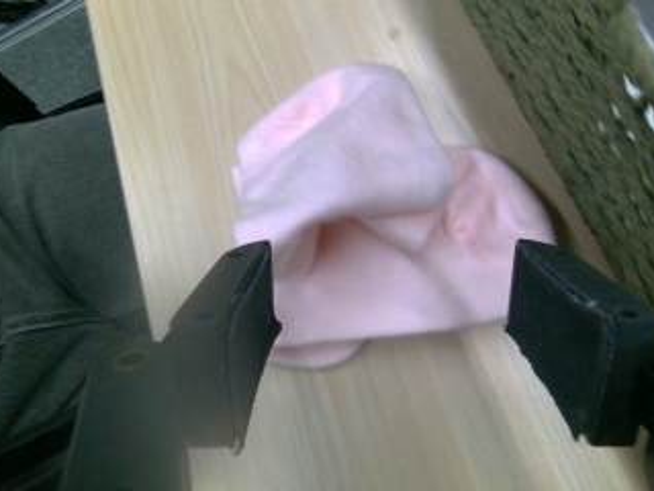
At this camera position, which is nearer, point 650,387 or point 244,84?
point 650,387

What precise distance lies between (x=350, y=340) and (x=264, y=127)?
0.102m

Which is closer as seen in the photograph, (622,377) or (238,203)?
(622,377)

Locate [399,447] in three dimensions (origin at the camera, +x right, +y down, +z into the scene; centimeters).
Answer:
(2.7, 7.6, 16.4)

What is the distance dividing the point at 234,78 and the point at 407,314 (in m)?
0.146

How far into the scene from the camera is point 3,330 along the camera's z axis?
300 millimetres

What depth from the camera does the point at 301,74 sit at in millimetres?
214

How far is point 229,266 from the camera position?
0.094 meters

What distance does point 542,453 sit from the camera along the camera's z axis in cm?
15.1

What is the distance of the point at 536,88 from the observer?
16.0 centimetres

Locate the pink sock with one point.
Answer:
(385, 217)

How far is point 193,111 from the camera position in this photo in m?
0.224

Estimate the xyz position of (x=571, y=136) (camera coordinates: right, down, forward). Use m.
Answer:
(0.085, -0.038, 0.149)

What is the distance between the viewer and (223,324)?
0.244 feet

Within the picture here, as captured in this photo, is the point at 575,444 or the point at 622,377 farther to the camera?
the point at 575,444

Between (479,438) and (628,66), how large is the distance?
12.8 cm

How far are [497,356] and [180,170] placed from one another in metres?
0.165

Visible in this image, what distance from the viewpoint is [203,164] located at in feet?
0.707
